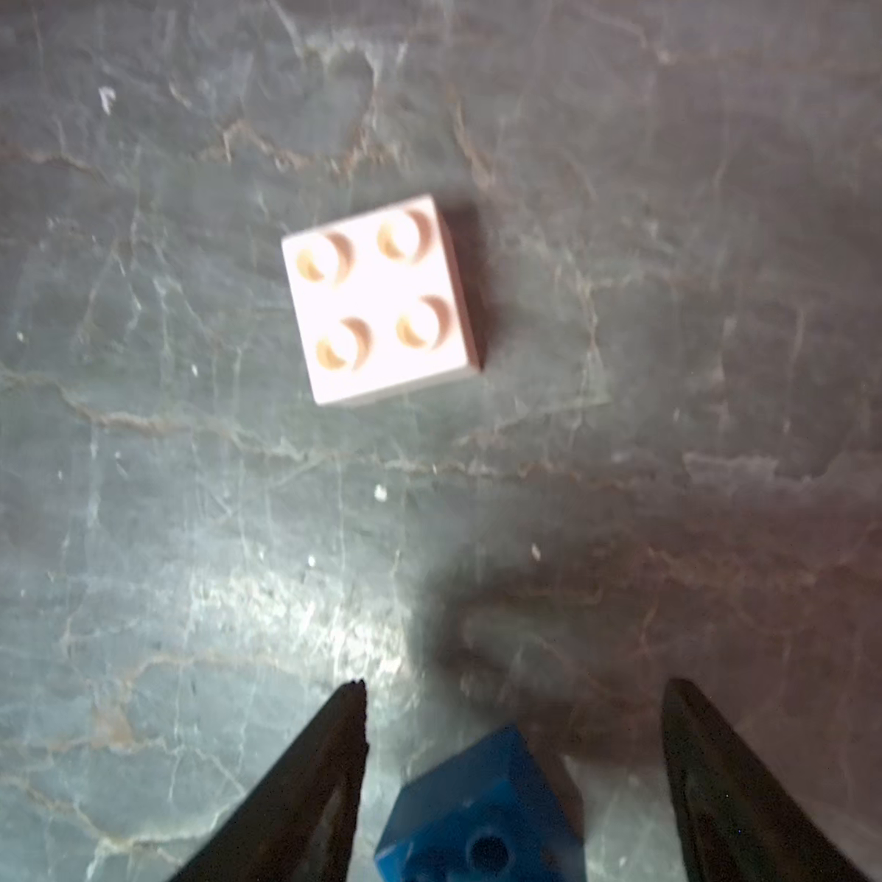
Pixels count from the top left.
Side to side, the width of the white square is about 3.4 cm.
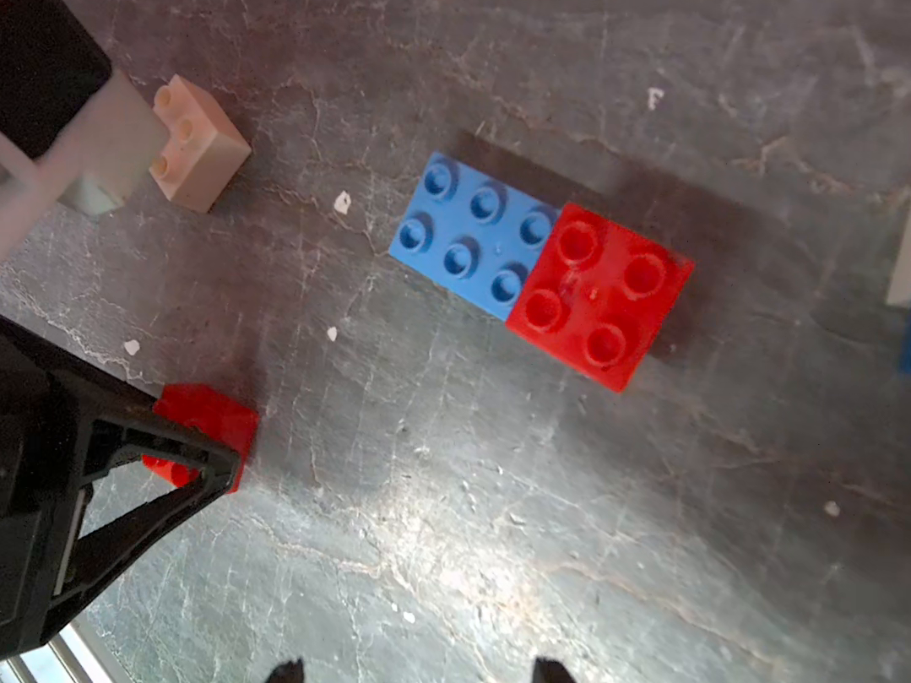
Side to side, the width of the clamped red brick at pixel (x=607, y=279) is about 3.1 cm.
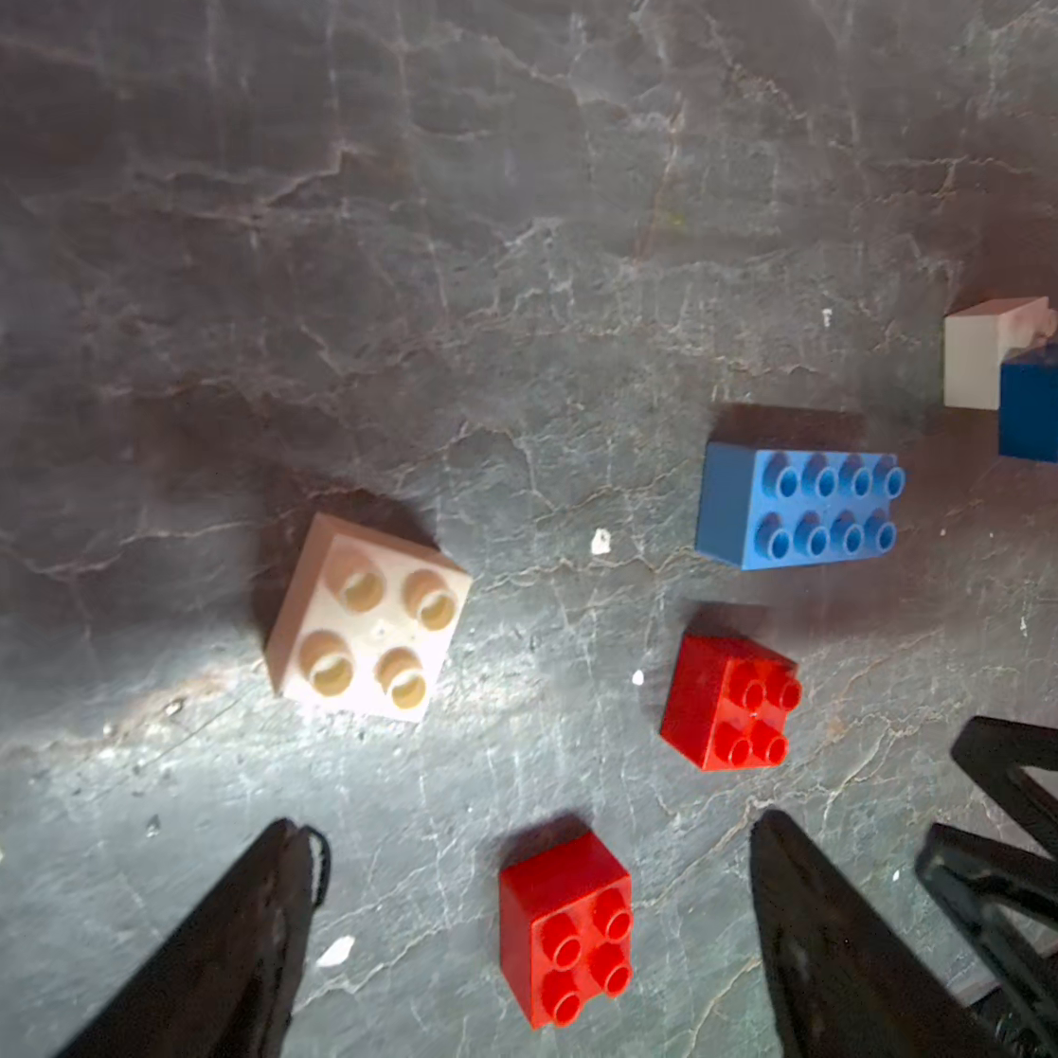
Side to side, the width of the long blue brick at pixel (x=791, y=507) is about 3.1 cm.
